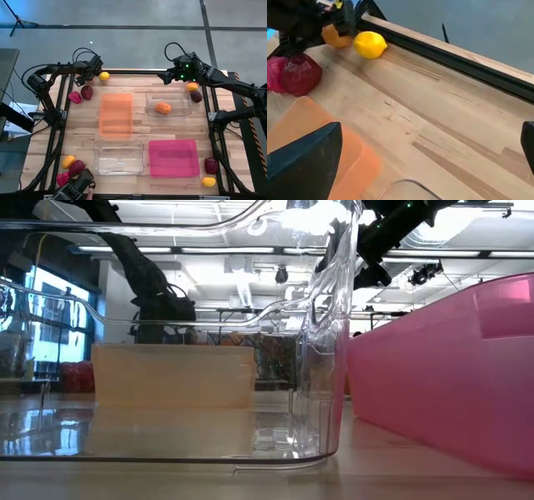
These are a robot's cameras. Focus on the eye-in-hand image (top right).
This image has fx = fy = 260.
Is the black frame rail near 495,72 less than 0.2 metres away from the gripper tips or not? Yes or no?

no

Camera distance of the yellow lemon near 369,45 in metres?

around 0.494 metres

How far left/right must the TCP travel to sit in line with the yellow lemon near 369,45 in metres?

0.096 metres left

